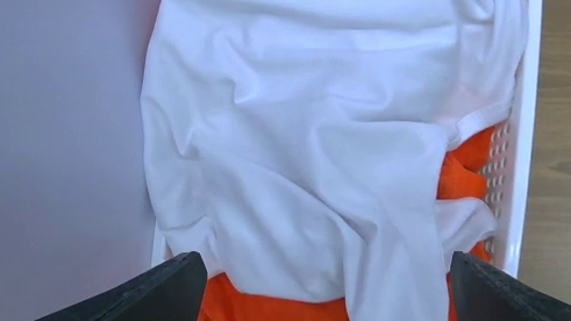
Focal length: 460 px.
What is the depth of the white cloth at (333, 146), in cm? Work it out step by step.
Physical size ~ 18.5 cm
Edges: (143, 84), (437, 180)
Size in the image = sqrt((437 - 143)**2 + (180 - 84)**2) = 309 px
Distance = focal length * physical size / size in the image = 460 * 18.5 / 309 = 27.5 cm
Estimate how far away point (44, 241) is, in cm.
21.2
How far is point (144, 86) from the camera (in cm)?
27.6
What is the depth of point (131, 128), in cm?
27.2
